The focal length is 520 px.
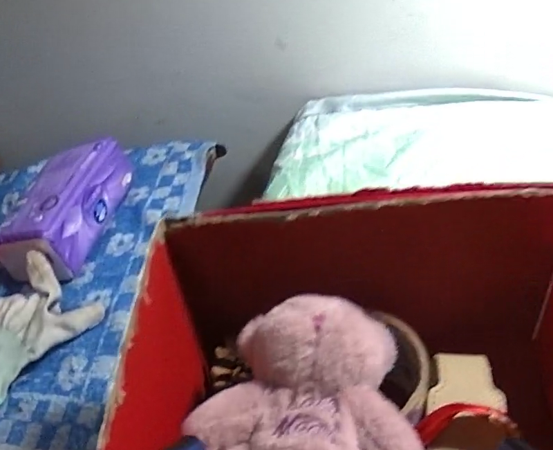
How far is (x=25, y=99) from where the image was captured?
2.325ft

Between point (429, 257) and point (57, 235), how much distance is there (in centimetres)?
33.5

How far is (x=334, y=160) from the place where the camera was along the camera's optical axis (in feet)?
1.660

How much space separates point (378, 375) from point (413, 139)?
0.347 meters

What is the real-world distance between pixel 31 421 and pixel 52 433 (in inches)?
1.04

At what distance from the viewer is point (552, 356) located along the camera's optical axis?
0.872 feet

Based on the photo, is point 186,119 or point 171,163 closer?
point 171,163

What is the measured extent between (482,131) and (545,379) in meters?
0.313

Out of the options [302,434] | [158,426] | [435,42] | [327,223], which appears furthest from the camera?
[435,42]

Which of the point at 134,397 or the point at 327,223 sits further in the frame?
the point at 327,223

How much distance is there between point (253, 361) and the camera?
22.7 cm

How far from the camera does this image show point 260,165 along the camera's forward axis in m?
0.714

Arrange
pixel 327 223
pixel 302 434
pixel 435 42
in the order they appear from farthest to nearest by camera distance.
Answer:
pixel 435 42 → pixel 327 223 → pixel 302 434

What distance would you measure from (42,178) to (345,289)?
383mm

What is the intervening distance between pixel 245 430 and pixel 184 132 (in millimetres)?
557

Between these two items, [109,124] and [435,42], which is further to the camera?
[109,124]

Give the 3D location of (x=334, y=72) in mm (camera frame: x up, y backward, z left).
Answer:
(186, -605, -65)

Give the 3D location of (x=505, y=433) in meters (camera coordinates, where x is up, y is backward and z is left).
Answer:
(-0.103, -0.225, -0.115)

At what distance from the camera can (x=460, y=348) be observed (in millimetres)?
303

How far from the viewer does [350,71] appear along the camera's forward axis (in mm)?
599

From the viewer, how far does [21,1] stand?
0.604 meters

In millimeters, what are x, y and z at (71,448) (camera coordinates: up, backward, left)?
(-153, -329, 155)

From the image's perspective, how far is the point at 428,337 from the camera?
0.297 m
